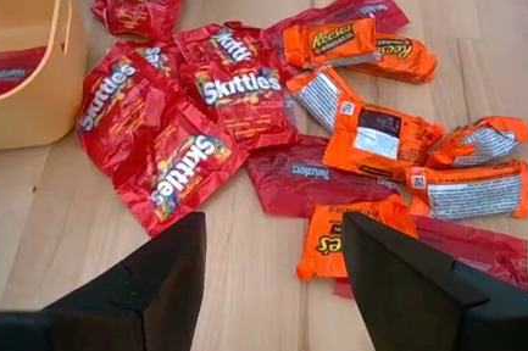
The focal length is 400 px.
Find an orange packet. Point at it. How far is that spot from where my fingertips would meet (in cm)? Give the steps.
Where the fingertips would meet: at (279, 232), depth ≈ 11.0 cm
Orange packet: at (456, 194), depth ≈ 24.8 cm
Forward = object depth - fingertip depth = 24.8 - 11.0 = 13.8 cm
Right of the fingertips ≈ 12.5 cm
Down from the fingertips ≈ 0.1 cm
Distance = √(forward² + right² + down²) = √(13.8² + 12.5² + 0.1²) = 18.6 cm
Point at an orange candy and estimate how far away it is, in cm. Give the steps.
Position in the image: (405, 63)
Edge pixels: (390, 77), (399, 35)
Size in pixels = √((399 - 390)² + (77 - 35)²) = 43 px
True size ≈ 3.2 cm
Distance from the camera = focal length × true size / size in pixels = 400 × 3.2 / 43 = 29.8 cm
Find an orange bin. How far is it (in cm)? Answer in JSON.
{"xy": [26, 117], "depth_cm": 24.6}
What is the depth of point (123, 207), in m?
0.270
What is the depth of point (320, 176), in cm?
26.6
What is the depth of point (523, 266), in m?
0.240
